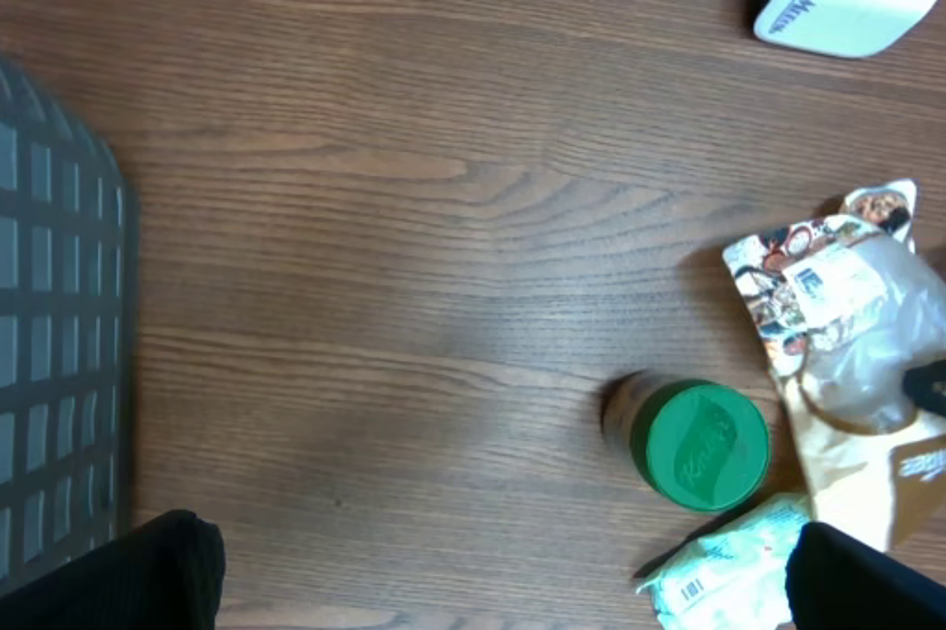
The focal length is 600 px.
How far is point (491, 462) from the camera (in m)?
0.377
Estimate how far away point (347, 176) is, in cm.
36.5
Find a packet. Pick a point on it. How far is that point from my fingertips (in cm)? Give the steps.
Where the fingertips would meet: pixel (495, 548), depth ≈ 9.5 cm
Packet: pixel (858, 314), depth ≈ 34.5 cm
Forward = object depth − fingertip depth = 34.5 − 9.5 = 25.0 cm
Right of the fingertips ≈ 20.7 cm
Down from the fingertips ≈ -4.6 cm
Distance = √(forward² + right² + down²) = √(25.0² + 20.7² + (-4.6)²) = 32.8 cm
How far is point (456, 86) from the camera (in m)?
0.370
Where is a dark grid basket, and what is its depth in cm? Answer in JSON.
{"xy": [19, 193], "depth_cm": 22.0}
